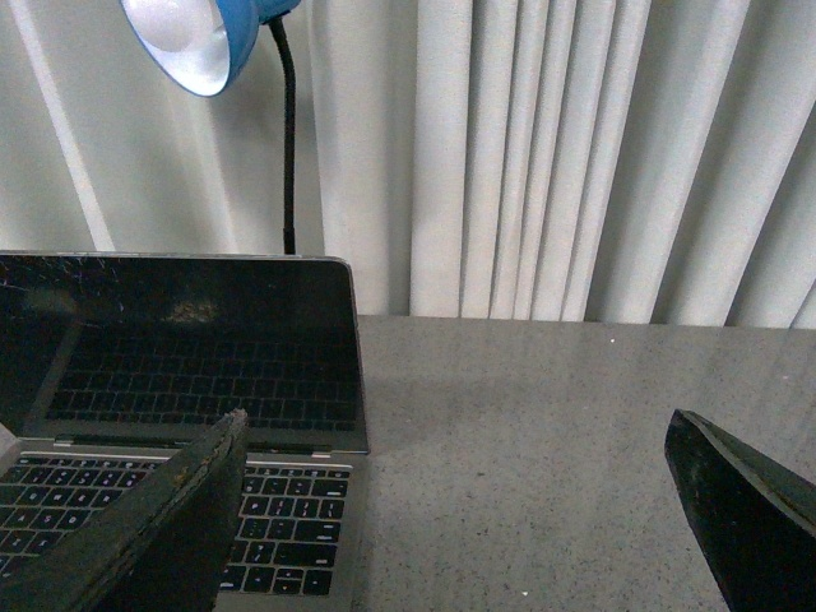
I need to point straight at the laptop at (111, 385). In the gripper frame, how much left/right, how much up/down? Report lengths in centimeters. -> 23.1 cm left; 16.7 cm down
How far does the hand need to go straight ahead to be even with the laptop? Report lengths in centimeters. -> approximately 22.2 cm
